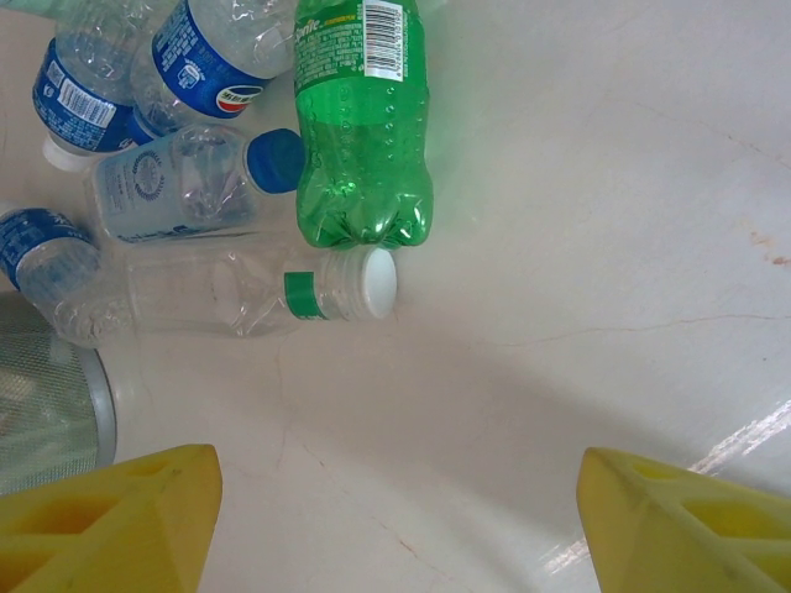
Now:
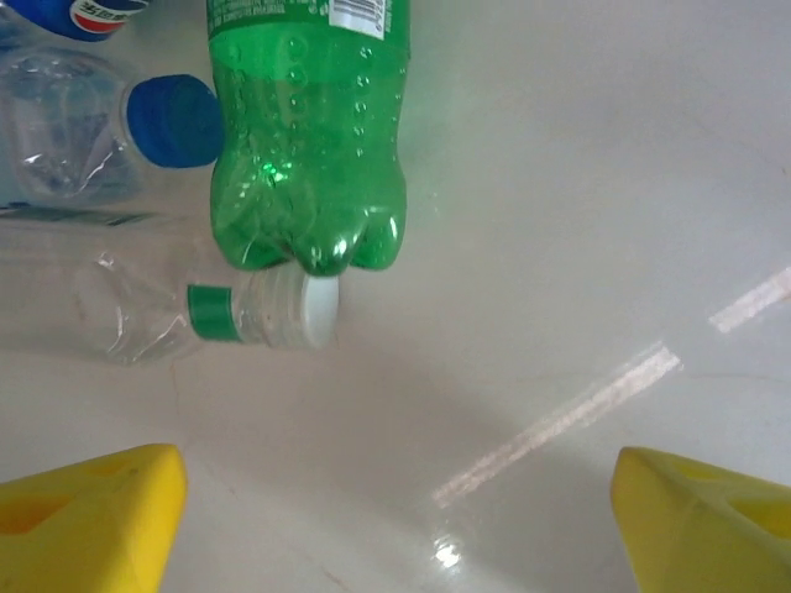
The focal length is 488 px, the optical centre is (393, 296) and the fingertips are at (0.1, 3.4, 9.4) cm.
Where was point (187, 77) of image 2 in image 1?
[284, 130]
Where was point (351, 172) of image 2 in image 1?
[386, 171]
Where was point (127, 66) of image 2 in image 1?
[248, 130]
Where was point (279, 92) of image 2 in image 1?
[336, 122]
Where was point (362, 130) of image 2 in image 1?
[391, 141]
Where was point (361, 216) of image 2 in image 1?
[395, 201]
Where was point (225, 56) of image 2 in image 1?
[304, 105]
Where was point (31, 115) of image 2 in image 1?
[190, 166]
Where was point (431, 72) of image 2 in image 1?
[451, 104]
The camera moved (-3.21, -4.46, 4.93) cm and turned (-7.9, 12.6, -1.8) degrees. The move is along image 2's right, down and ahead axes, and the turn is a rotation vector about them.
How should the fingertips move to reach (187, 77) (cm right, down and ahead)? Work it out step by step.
Same point in image 1: (284, 130)
Lens distortion: small
With the camera's turn undone = (284, 130) rotated by (7.9, -12.6, 1.8) degrees = (159, 27)
Shift in y = 27 − 77 = -50 px
Pixels from centre = 27 − 296 = -269 px
Depth = (focal length × move down − pixels from centre × move ahead) ÷ shift = (488 × (-4.46) − (-269) × 4.93) ÷ (-50) = (-2176.48 − (-1326.17)) ÷ (-50) = -850.31 ÷ (-50) = 17.0 cm
Right of the camera = (x − centre x) × depth ÷ focal length = (187 − 393) × 17.0 ÷ 488 = -7.2 cm
Down from the camera = (y − centre y) × depth ÷ focal length = (77 − 296) × 17.0 ÷ 488 = -7.6 cm
Offset = (right, down, depth) − fingertips = (-7.2, -7.6, 17.0) − (0.1, 3.4, 9.4) = (-7.3, -11.0, 7.6) cm
Between the fingers? no
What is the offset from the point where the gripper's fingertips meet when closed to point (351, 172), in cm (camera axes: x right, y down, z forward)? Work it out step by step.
Same point in image 1: (386, 171)
Lens distortion: small
With the camera's turn undone = (386, 171) rotated by (7.9, -12.6, 1.8) degrees = (279, 89)
Shift in y = 89 − 172 = -83 px
Pixels from centre = 89 − 296 = -207 px
Depth = (focal length × move down − pixels from centre × move ahead) ÷ shift = (488 × (-4.46) − (-207) × 4.93) ÷ (-83) = (-2176.48 − (-1020.51)) ÷ (-83) = -1155.97 ÷ (-83) = 13.9 cm
Right of the camera = (x − centre x) × depth ÷ focal length = (351 − 393) × 13.9 ÷ 488 = -1.2 cm
Down from the camera = (y − centre y) × depth ÷ focal length = (172 − 296) × 13.9 ÷ 488 = -3.5 cm
Offset = (right, down, depth) − fingertips = (-1.2, -3.5, 13.9) − (0.1, 3.4, 9.4) = (-1.3, -6.9, 4.5) cm
Between the fingers? no
